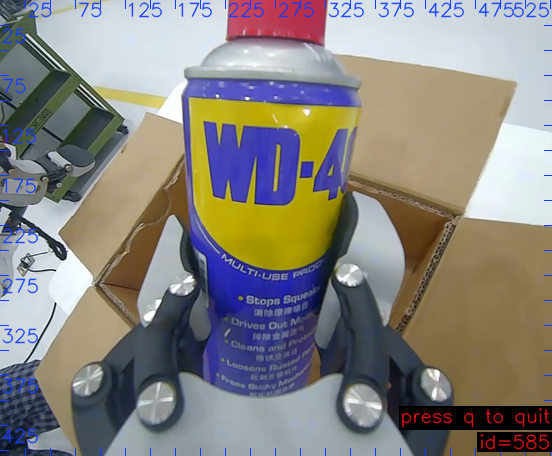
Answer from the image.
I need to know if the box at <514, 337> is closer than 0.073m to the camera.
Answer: No.
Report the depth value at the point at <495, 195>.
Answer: 0.354m.
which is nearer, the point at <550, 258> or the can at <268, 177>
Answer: The can at <268, 177>.
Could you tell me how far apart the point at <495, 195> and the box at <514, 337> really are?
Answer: 0.280m.
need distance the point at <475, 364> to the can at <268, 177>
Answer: 0.175m.
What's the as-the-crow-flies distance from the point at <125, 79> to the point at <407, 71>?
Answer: 2.406m.
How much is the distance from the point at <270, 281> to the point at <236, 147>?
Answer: 0.045m.
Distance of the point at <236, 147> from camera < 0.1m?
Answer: Yes.
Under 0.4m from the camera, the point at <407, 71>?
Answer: Yes.
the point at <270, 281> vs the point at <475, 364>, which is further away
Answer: The point at <475, 364>.
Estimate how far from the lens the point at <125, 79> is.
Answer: 2.005m.
